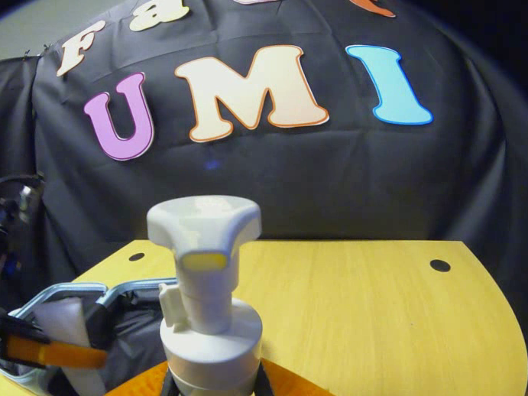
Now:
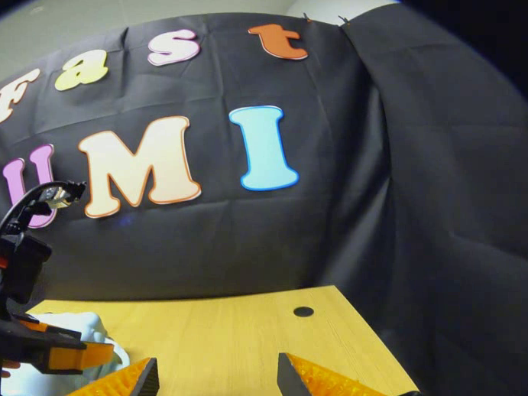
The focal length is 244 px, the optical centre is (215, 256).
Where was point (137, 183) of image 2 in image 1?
[252, 106]
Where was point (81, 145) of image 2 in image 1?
[177, 71]
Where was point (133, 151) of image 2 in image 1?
[243, 74]
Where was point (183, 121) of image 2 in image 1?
[296, 49]
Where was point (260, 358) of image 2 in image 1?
[406, 314]
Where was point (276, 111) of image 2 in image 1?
[393, 53]
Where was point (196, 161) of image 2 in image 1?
[319, 87]
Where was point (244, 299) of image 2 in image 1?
[374, 245]
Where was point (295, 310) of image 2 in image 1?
[431, 263]
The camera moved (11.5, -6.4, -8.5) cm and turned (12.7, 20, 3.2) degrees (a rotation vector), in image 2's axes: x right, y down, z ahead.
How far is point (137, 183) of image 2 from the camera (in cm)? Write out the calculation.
In image 1: (252, 106)
Lens distortion: too large to triangulate
Estimated depth ≈ 68.4 cm
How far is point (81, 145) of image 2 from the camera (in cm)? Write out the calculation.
In image 1: (177, 71)
Lens distortion: too large to triangulate
Estimated depth ≈ 65.3 cm
